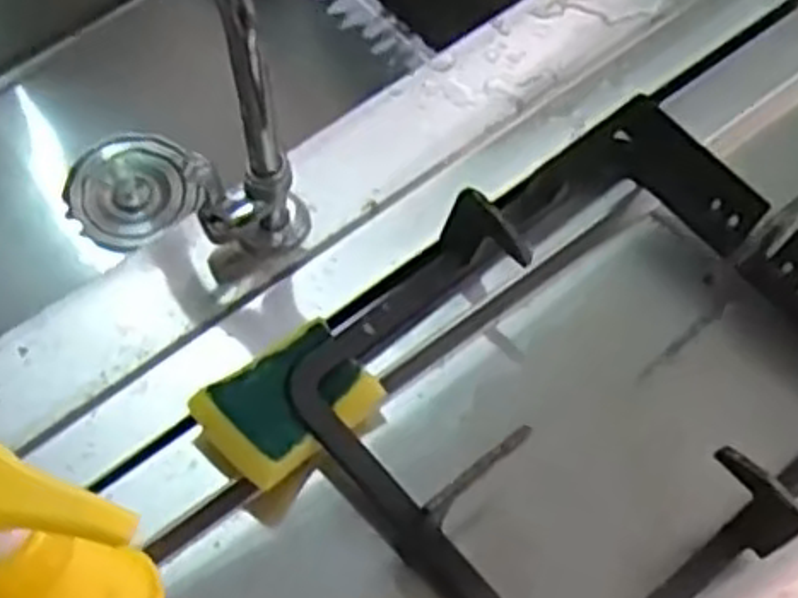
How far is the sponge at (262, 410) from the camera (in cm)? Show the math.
Edges: (211, 458), (357, 364)
True span ≈ 9.4 cm
Apparent span = √((357 - 211)² + (458 - 364)²) = 174 px
Focal length ≈ 1020 px
Distance from the camera = focal length · true span / apparent span = 1020 · 9.4 / 174 = 55.1 cm
